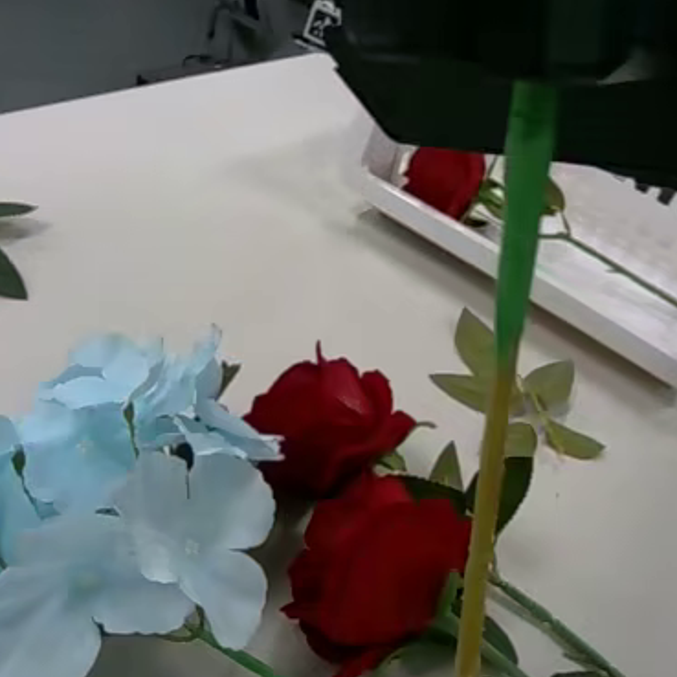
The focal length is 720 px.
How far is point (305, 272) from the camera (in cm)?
52.7
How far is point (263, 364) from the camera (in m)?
0.43
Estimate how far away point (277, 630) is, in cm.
30.6
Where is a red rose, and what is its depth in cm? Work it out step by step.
Pixel: (367, 571)
Edges: (299, 622), (452, 507)
Size in the image = sqrt((452 - 299)^2 + (622 - 507)^2) = 191 px
Actual size: about 7.8 cm
Distance from the camera = focal length * actual size / size in the image = 720 * 7.8 / 191 = 29.4 cm
